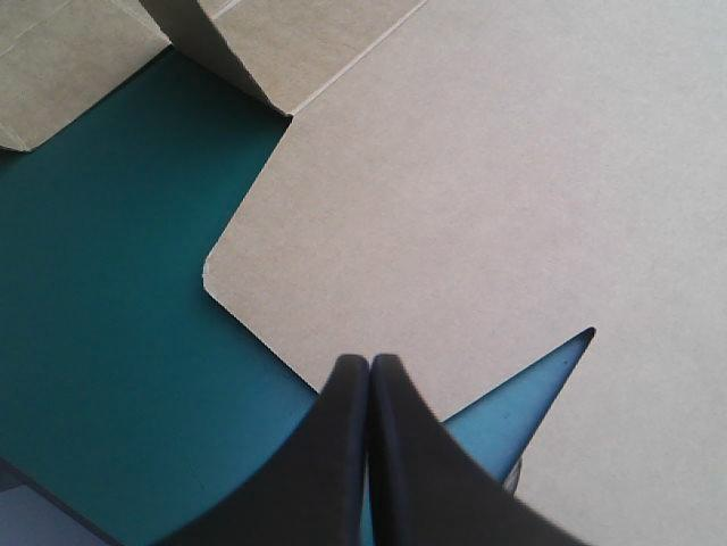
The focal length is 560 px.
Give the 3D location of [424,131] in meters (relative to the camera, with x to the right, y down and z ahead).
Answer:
(0.033, -0.061, 0.296)

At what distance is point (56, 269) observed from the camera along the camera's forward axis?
263mm

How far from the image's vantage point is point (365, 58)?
32.0 cm

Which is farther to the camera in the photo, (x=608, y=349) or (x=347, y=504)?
(x=608, y=349)

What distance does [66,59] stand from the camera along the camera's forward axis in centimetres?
32.1

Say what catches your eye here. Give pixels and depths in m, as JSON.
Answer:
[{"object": "box", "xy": [512, 172], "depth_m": 0.284}]

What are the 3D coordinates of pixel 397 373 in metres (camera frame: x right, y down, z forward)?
(0.007, 0.024, 0.108)

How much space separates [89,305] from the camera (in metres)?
0.26

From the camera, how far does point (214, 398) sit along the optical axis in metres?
0.24

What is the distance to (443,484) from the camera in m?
0.07

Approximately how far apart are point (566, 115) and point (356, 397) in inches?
9.81

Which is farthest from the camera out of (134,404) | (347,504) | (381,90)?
(381,90)

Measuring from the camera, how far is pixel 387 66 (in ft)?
1.04

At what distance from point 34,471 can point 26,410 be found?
2.6 cm

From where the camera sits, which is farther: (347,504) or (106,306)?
(106,306)

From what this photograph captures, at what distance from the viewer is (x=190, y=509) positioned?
21.7 centimetres

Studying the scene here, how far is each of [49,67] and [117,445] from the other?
216 mm

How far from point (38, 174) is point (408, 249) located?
0.625ft
